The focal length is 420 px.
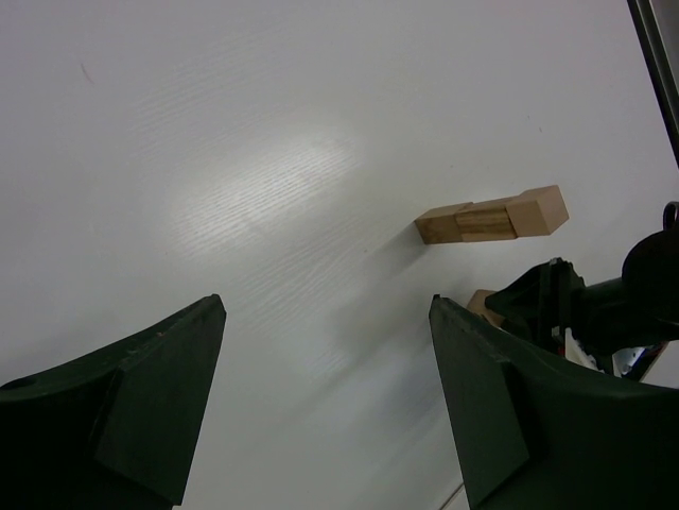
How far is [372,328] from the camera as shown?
0.410m

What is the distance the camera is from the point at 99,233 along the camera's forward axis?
0.303 meters

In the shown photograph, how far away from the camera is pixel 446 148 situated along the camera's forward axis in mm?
463

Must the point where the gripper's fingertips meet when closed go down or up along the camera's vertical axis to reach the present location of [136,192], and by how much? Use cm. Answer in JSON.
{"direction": "up", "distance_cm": 6.6}

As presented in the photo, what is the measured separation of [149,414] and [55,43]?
31.7 centimetres

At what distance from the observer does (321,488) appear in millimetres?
380

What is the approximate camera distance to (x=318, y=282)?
1.262 ft

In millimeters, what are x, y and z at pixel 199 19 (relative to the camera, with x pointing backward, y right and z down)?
(-340, -118, -194)

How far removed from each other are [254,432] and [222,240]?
0.165 m

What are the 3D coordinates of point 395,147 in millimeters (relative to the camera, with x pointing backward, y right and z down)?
(-430, 53, -112)

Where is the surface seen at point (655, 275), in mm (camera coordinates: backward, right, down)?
(-255, 193, 13)

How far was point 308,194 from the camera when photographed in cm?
38.2

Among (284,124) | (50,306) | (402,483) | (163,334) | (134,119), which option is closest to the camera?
(163,334)

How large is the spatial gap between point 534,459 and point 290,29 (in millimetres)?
400

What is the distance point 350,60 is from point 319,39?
1.39 inches

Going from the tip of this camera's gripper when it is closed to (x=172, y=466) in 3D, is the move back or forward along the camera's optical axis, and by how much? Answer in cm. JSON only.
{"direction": "back", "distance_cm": 4.4}

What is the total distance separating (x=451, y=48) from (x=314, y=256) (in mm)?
294

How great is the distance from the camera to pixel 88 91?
0.301 m

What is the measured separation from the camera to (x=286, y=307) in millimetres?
369

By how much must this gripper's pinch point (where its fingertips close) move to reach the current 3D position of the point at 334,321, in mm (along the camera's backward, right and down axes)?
(-242, -1, 43)

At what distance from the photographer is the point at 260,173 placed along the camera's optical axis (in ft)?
1.185

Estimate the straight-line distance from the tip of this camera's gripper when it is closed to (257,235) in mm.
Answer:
223

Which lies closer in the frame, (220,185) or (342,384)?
(220,185)

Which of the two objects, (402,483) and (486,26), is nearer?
(402,483)

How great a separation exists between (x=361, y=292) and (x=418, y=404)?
5.39 inches

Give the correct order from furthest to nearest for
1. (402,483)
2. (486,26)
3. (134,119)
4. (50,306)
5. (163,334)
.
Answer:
1. (486,26)
2. (402,483)
3. (134,119)
4. (50,306)
5. (163,334)
